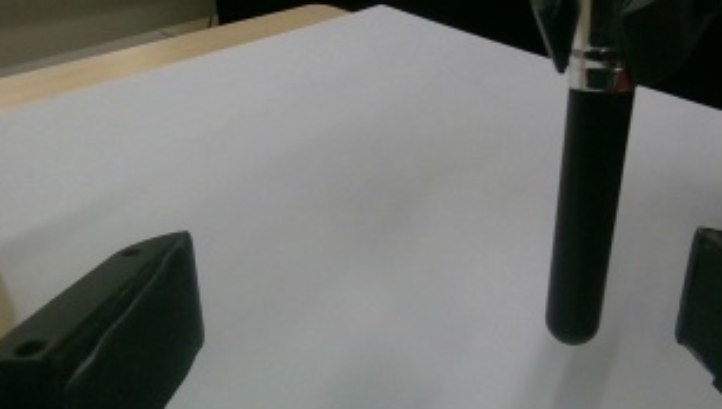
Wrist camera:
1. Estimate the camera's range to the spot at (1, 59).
Close to 135.1 cm.
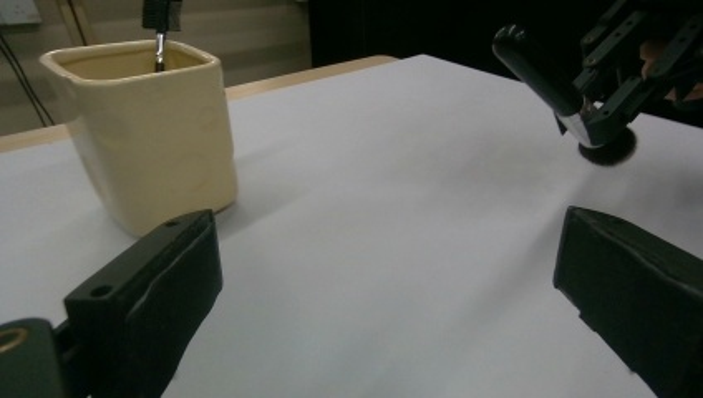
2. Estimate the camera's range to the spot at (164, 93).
Close to 19.8 cm.
